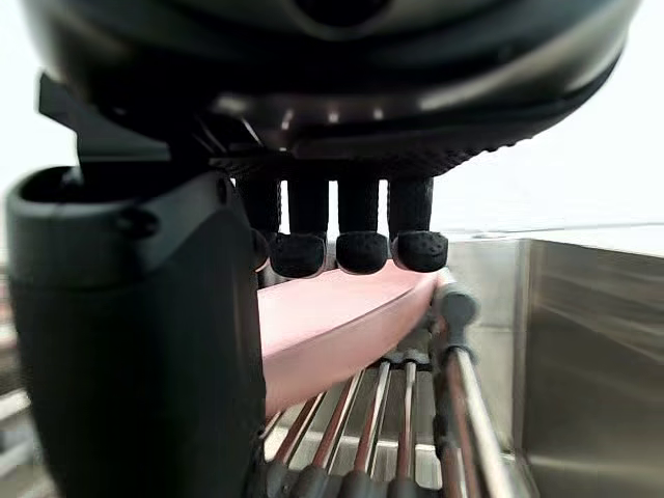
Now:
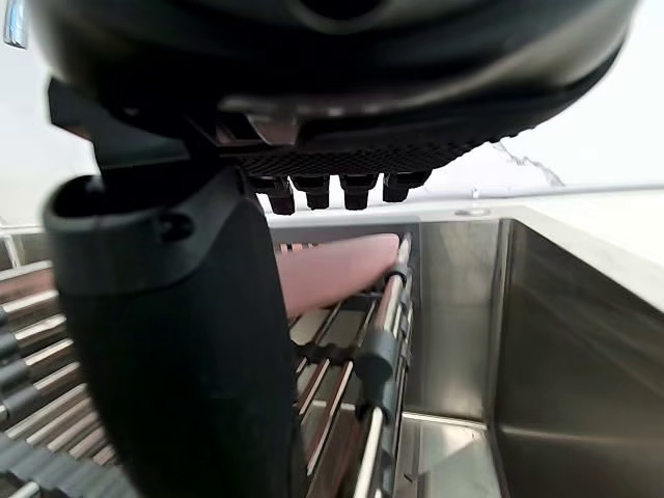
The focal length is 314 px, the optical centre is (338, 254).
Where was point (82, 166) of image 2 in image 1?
hidden
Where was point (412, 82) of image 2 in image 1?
on the gripper
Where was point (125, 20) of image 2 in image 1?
on the gripper
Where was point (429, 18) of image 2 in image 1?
on the gripper
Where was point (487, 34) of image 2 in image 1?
on the gripper
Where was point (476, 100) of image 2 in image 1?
on the gripper
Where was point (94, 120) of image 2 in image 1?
on the gripper
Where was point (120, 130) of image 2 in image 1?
on the gripper
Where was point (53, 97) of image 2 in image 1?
on the gripper
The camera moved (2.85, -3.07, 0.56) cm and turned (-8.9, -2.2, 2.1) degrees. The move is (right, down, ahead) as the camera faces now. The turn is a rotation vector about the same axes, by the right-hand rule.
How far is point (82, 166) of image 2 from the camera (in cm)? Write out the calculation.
Same point in image 1: hidden, so can't triangulate
Estimated depth ≈ 52.7 cm
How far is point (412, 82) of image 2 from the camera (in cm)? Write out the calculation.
Same point in image 1: it moves with the camera, so can't triangulate
Estimated depth ≈ 4.8 cm
